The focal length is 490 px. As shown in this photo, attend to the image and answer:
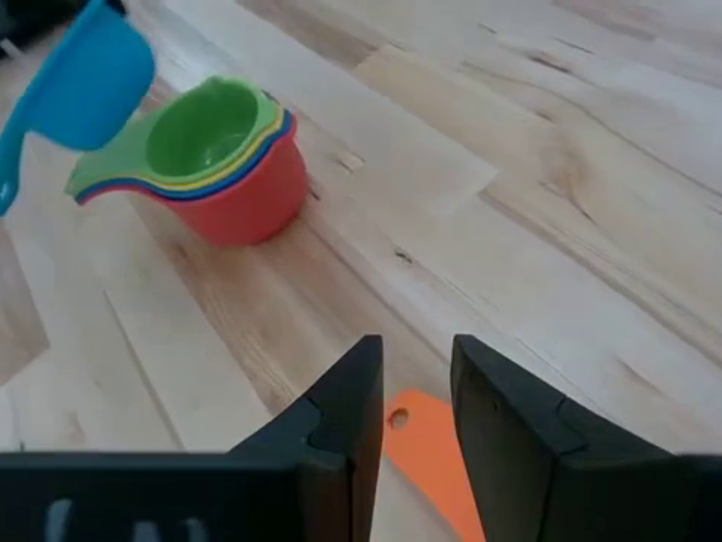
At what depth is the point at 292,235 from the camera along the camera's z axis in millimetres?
289

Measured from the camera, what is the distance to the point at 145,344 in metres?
0.280

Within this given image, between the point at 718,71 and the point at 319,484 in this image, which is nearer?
the point at 319,484

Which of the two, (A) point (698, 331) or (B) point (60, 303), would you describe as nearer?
(A) point (698, 331)

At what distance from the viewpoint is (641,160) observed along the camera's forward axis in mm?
246

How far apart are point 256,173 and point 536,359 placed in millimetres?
161

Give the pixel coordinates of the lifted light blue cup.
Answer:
(75,91)

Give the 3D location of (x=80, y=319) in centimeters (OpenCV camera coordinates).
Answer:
(-17.4, 3.0, 30.5)

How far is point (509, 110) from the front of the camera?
0.289 meters

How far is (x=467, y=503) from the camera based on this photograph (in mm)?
172

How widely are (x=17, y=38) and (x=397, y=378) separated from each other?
1.848ft

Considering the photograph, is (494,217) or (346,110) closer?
(494,217)

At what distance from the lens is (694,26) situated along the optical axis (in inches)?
11.04

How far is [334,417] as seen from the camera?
0.067 metres

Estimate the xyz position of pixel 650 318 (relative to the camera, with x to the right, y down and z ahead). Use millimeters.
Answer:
(126, 21, 207)

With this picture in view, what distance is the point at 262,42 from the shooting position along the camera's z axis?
1.319 ft

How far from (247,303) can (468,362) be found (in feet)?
0.663

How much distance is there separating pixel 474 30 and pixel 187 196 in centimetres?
22.8
